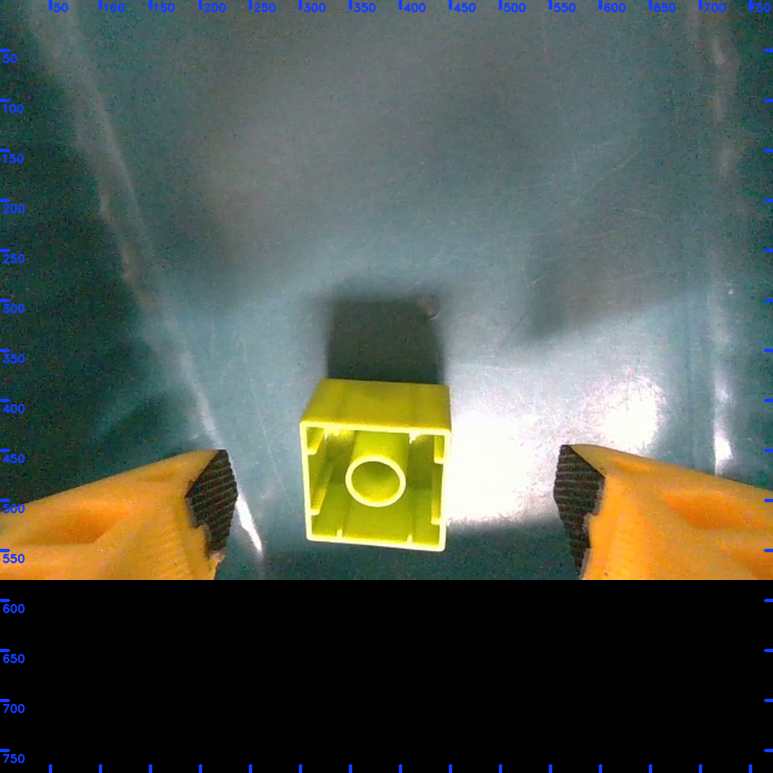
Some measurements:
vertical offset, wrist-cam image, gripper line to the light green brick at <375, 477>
Down by 15mm.
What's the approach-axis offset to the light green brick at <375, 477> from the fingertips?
12mm.
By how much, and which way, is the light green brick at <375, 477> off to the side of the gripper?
Left by 5mm.
